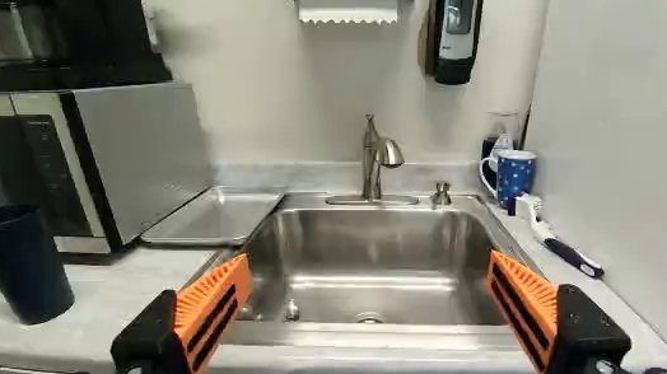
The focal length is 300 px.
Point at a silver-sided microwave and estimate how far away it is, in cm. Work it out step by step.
Location: (110, 158)
Edges: (73, 91), (82, 252)
Apparent span = √((82 - 73)² + (252 - 91)²) = 161 px
True span ≈ 29.4 cm
Distance = focal length × true span / apparent span = 300 × 29.4 / 161 = 54.8 cm
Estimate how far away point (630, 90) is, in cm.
47.6
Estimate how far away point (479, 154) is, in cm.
91.5
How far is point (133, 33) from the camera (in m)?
0.641
